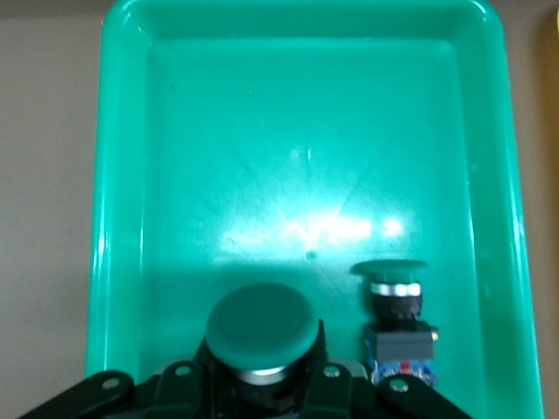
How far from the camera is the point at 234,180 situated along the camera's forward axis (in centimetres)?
25.4

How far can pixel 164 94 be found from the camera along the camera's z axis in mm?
261

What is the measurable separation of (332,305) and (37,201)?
19.6 cm

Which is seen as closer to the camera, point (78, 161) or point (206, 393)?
point (206, 393)

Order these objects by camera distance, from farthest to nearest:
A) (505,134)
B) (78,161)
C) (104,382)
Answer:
(78,161), (505,134), (104,382)

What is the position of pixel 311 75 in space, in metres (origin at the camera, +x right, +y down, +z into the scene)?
(0.022, -0.091, 0.263)

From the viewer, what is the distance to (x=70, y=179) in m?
0.253

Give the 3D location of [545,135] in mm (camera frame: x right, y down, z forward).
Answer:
(180, -50, 255)

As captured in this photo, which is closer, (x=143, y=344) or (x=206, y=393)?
(x=206, y=393)

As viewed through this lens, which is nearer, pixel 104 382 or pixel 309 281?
pixel 104 382

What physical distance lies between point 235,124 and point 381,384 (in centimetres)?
19.1

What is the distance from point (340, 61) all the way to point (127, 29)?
13.8 centimetres

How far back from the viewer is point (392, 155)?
0.840 ft

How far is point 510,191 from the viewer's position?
229 mm

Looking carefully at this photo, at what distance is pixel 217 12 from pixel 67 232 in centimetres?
16.8

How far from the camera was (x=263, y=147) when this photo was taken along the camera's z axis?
0.842 feet

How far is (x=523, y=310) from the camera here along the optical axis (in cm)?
22.1

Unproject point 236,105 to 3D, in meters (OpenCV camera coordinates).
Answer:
(-0.028, -0.069, 0.260)

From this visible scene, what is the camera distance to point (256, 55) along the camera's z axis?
26.5cm

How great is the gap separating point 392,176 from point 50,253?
0.222 m

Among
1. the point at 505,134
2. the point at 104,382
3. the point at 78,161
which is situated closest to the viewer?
the point at 104,382

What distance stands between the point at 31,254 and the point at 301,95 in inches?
7.79

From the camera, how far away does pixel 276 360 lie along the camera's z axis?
12.0cm
